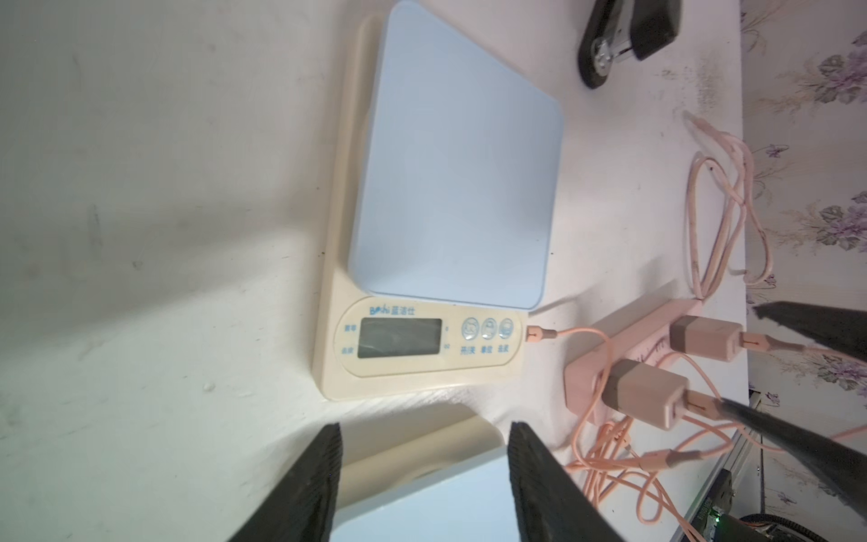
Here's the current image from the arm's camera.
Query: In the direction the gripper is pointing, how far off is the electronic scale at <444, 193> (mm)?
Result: 91 mm
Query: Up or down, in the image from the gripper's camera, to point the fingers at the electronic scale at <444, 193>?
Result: up
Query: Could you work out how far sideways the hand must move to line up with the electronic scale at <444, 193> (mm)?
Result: 8 mm to the right
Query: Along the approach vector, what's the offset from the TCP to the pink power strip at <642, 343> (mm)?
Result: 155 mm
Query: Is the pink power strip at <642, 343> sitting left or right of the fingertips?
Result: right
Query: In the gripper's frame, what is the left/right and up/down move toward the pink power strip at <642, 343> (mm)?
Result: 195 mm to the right, 95 mm down
